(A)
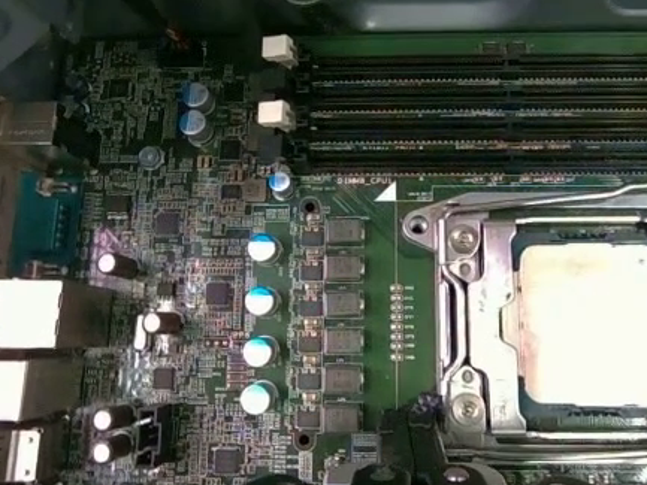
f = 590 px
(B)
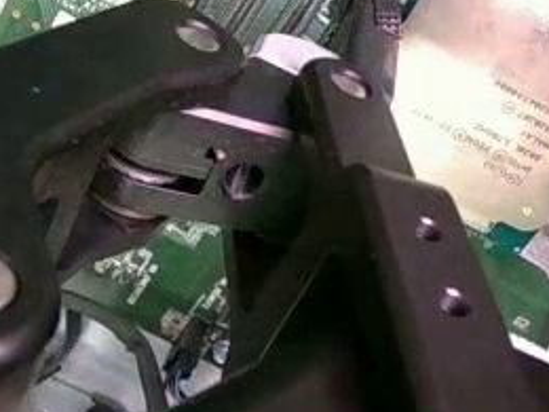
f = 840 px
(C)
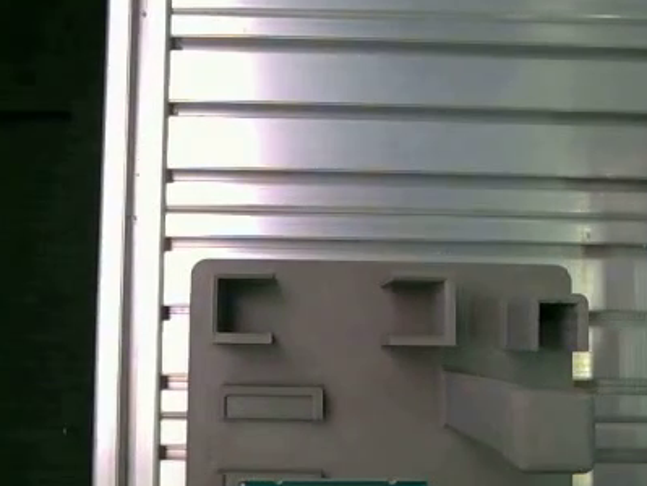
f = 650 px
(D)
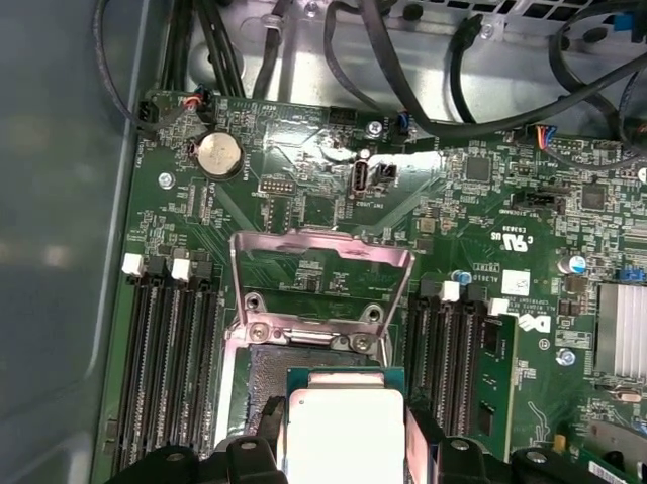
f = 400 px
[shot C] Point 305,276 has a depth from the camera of 37 centimeters.
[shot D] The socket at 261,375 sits 18 centimeters from the camera.
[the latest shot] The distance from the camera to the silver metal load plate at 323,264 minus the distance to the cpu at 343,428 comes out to 4 centimeters.
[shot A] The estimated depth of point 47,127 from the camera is 17 centimeters.
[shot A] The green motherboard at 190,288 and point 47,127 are 6 centimeters apart.
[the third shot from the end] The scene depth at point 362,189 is 9 centimeters.
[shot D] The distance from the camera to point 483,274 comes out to 19 centimeters.
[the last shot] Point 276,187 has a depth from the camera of 19 centimeters.
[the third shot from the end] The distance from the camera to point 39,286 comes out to 7 centimeters.
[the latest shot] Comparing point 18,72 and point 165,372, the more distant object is point 165,372.
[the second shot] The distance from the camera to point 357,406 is 7 centimeters.
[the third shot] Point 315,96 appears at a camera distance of 39 centimeters.
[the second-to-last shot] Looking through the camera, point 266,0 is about 40 centimeters away.
